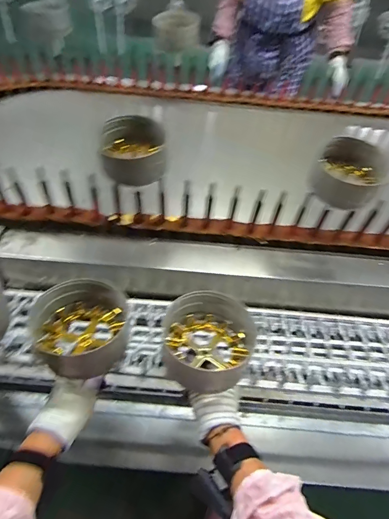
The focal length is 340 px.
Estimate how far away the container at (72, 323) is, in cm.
51.5
